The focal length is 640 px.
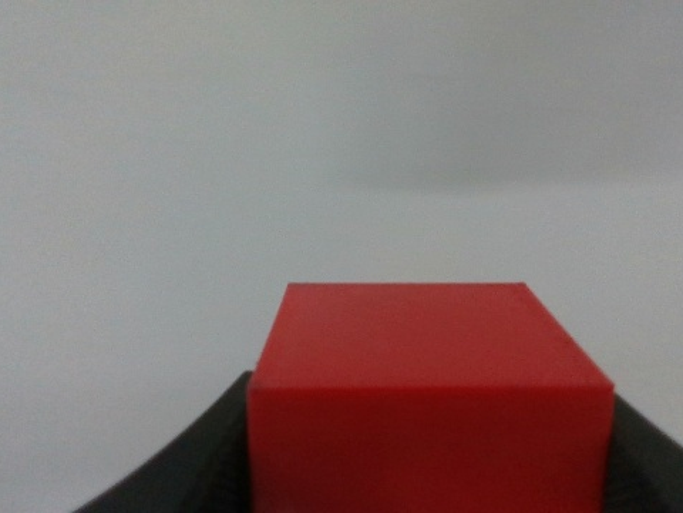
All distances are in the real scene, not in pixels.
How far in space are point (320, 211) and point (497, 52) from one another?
78 millimetres

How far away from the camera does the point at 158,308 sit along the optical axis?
224 millimetres

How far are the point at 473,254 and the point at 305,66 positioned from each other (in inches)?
3.28

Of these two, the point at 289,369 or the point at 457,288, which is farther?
the point at 457,288

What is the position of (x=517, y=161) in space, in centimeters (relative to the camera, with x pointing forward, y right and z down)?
(21.1, 5.8, -3.1)

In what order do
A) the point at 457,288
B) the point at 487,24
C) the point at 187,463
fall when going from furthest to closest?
the point at 487,24, the point at 457,288, the point at 187,463

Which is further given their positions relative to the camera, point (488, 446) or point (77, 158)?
point (77, 158)

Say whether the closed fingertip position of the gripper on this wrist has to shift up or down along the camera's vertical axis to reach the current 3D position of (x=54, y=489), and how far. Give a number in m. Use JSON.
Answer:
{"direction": "down", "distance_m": 0.051}

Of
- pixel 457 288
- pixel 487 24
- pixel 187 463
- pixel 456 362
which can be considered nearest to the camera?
pixel 187 463

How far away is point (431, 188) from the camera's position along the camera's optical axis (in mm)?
214

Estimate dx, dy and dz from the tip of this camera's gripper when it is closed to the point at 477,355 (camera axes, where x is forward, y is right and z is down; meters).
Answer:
(-0.005, 0.011, -0.014)

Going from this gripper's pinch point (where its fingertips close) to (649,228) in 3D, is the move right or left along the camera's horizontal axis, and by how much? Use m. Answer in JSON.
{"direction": "right", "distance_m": 0.089}

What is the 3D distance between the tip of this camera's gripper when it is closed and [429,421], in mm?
23

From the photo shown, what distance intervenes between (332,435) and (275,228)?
0.425ft

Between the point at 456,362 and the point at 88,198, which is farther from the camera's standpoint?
the point at 88,198

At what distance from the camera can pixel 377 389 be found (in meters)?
0.095

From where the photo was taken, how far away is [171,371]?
0.226 meters

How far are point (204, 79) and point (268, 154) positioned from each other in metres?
0.032

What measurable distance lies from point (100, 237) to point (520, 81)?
0.149 m

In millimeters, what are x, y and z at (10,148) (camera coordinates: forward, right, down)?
(221, -109, -36)

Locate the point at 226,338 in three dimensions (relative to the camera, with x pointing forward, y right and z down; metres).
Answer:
(0.224, -0.039, 0.028)

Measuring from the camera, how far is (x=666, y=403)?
0.707 feet

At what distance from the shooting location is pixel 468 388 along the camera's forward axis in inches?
3.81

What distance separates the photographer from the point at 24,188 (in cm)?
22.2

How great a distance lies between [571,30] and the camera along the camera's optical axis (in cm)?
20.5

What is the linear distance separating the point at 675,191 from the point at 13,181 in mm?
220

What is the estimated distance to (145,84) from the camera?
0.708 feet
